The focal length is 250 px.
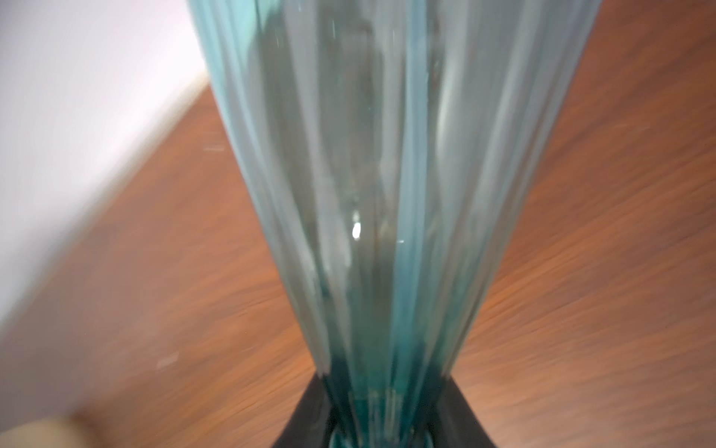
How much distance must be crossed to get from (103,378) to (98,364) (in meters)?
0.015

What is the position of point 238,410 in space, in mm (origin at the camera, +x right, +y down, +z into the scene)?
(-101, 132, 191)

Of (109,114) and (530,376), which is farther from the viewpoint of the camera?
(109,114)

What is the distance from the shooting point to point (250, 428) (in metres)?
0.186

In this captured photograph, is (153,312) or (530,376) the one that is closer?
(530,376)

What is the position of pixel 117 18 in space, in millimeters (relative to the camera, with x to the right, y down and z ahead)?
(-195, -148, 193)

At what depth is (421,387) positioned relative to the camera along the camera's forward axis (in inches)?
2.65

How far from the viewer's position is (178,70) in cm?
23.9

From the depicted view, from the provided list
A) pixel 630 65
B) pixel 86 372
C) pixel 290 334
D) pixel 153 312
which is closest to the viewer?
pixel 630 65

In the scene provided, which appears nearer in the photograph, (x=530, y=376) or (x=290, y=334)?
(x=530, y=376)

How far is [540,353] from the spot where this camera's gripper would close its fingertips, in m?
0.091

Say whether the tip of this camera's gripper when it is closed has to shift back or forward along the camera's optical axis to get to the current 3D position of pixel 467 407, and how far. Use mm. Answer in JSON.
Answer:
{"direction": "back", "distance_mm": 28}

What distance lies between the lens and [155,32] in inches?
8.26

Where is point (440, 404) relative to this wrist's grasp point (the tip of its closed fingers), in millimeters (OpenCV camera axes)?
(18, -6, -28)

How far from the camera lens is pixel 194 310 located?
216 millimetres

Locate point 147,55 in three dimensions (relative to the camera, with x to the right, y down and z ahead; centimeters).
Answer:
(-19.7, -13.9, 22.0)

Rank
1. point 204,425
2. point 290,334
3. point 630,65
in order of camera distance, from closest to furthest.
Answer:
point 630,65
point 290,334
point 204,425

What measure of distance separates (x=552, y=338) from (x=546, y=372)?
1.6cm

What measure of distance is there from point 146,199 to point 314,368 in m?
0.233

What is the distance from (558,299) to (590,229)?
35mm

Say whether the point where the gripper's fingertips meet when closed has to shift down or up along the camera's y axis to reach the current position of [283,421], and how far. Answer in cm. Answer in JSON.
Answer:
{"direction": "down", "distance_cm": 7.8}

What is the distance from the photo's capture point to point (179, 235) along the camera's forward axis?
0.753ft

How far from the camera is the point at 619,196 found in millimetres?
119

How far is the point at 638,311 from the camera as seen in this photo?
0.375ft

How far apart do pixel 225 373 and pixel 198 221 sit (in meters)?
0.121

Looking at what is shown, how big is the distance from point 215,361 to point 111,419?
0.152 meters

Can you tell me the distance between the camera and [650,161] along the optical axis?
0.116m
